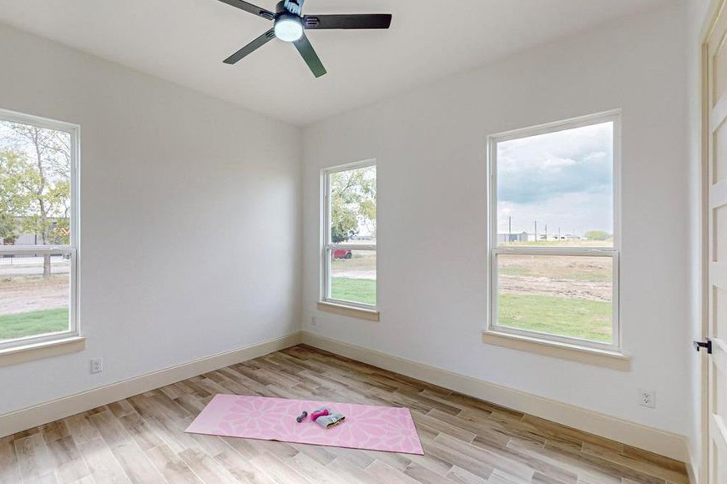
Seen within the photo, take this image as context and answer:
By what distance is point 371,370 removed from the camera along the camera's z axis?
3.63 m

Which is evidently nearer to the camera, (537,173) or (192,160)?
(537,173)

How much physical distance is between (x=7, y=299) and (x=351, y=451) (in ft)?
8.86

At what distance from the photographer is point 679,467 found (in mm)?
2089

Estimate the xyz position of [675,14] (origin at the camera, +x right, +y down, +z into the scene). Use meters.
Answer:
(1.95, -1.42, 2.15)

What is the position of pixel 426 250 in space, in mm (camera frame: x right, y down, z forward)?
(605, 84, 3315)

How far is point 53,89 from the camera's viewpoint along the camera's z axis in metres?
2.57

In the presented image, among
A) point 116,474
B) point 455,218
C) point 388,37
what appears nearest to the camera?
point 116,474

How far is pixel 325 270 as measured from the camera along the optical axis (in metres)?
4.36

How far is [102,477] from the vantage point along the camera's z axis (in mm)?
1968

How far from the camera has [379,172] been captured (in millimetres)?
3690

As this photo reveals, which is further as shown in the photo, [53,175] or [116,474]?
[53,175]

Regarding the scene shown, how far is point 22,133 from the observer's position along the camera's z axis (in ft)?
8.28

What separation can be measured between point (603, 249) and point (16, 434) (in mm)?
4339

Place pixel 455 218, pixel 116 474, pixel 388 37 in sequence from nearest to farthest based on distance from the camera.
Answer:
pixel 116 474 → pixel 388 37 → pixel 455 218

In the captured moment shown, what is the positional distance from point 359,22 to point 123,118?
2.33 meters

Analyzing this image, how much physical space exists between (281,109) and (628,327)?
379 cm

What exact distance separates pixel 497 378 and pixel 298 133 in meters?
3.61

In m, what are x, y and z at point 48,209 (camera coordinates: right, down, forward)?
(-2.45, -0.25, 2.63)

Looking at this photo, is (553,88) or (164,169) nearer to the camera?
(553,88)

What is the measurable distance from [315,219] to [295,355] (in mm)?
1674

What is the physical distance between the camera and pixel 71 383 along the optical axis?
266 cm

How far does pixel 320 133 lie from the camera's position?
428 centimetres
